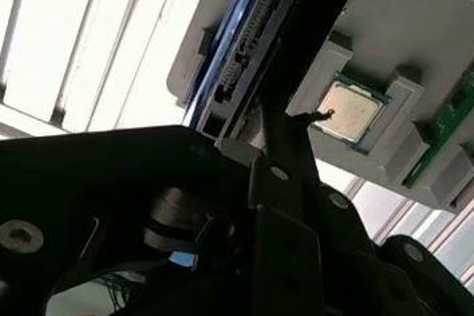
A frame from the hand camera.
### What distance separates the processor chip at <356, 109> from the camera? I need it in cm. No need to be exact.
31

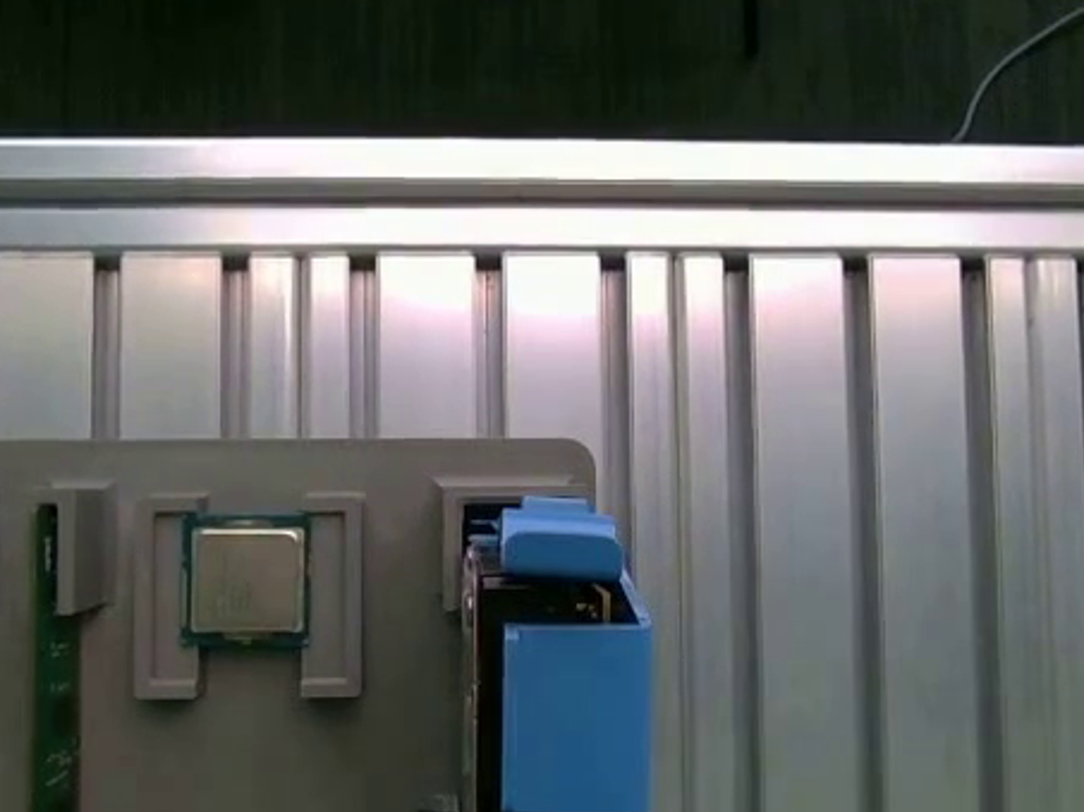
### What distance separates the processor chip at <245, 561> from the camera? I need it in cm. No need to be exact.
27

